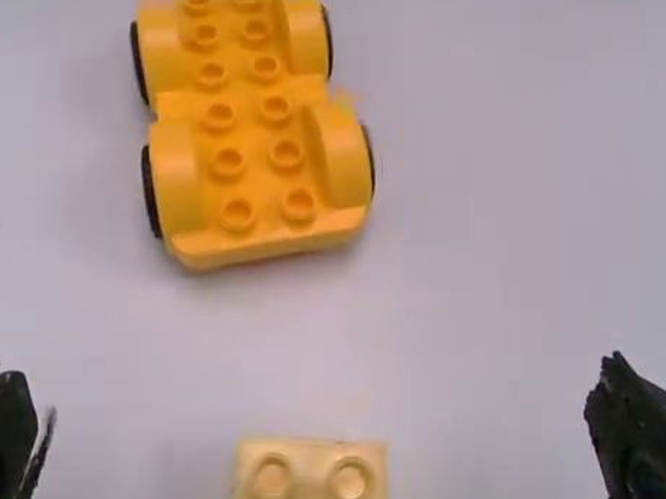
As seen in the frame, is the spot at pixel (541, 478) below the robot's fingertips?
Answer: yes
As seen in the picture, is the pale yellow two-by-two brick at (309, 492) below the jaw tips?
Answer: yes
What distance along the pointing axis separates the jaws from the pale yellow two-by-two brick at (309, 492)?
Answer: 0.6 centimetres
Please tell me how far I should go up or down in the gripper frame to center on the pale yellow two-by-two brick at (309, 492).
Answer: down by 3.1 centimetres
